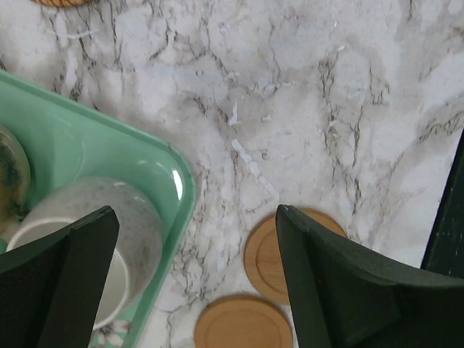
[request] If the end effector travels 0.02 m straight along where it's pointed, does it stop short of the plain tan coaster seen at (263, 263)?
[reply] Yes.
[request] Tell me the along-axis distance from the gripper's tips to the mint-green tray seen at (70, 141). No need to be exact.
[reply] Approximately 11 cm.
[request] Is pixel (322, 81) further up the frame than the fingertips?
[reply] Yes.
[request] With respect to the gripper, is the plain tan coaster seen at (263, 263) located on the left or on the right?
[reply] The plain tan coaster seen at (263, 263)? right.
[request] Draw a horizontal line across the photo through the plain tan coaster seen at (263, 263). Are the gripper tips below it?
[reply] No.
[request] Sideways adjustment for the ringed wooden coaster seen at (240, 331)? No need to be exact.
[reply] 3 cm to the right to line up with the ringed wooden coaster seen at (240, 331).
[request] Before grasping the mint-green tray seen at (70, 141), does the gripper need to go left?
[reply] Yes.
